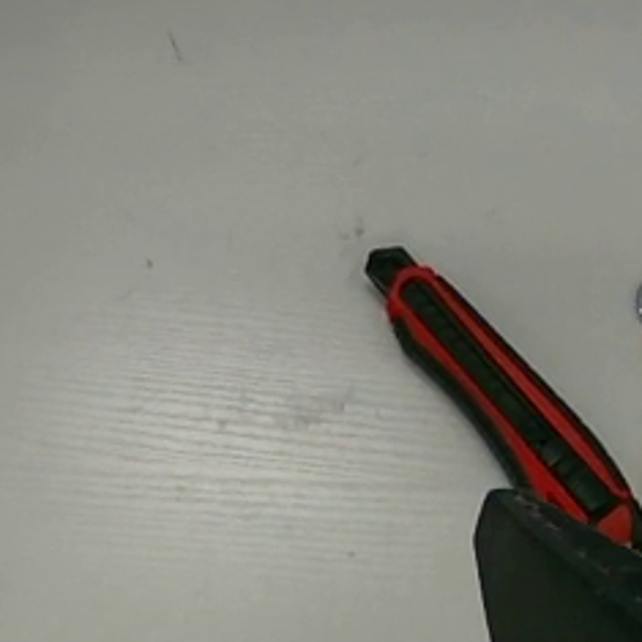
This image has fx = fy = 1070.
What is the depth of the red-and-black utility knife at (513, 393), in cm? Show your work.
Real size ≈ 3.1 cm
Edges: (477, 424), (535, 375)
Size in pixels = √((535 - 477)² + (424 - 375)²) = 76 px
Distance from the camera = focal length × real size / size in pixels = 1070 × 3.1 / 76 = 43.6 cm
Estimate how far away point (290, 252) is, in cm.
47.9
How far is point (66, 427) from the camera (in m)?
0.465
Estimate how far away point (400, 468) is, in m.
0.442
